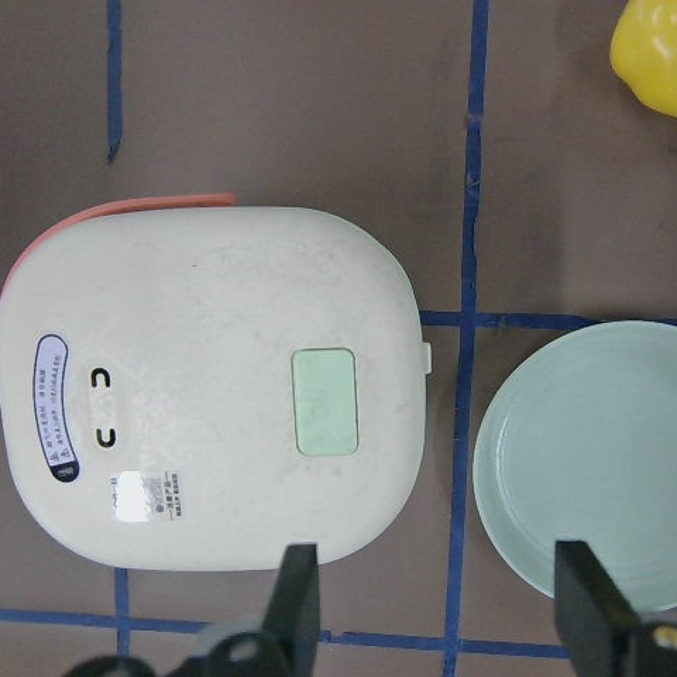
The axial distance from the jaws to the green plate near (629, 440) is 28 centimeters.
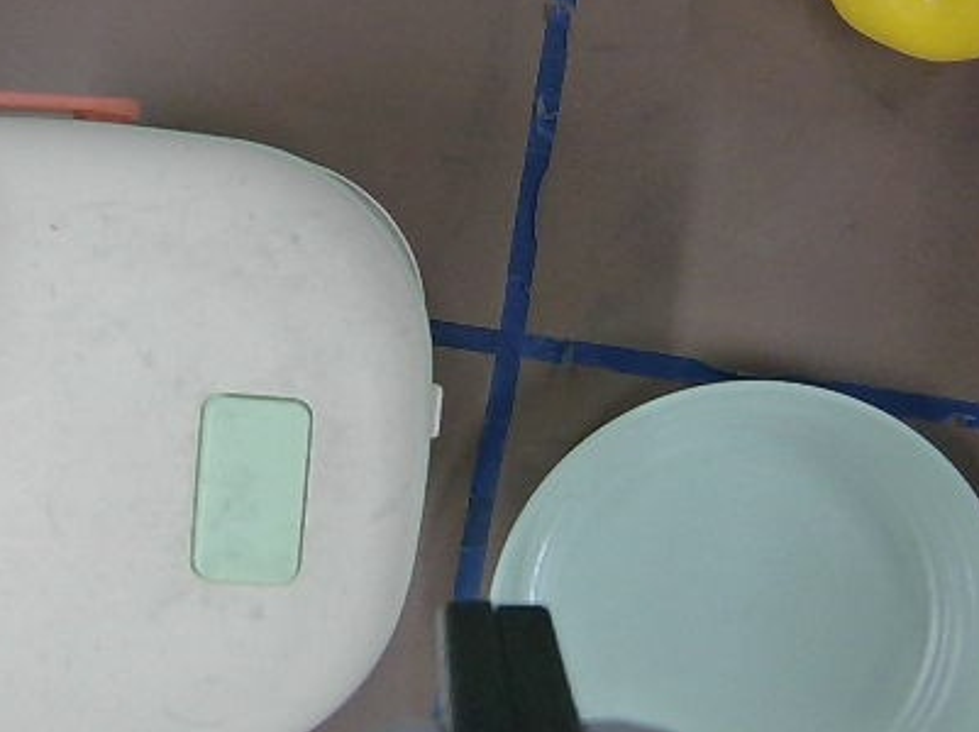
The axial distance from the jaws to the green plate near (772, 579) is 27 centimeters.
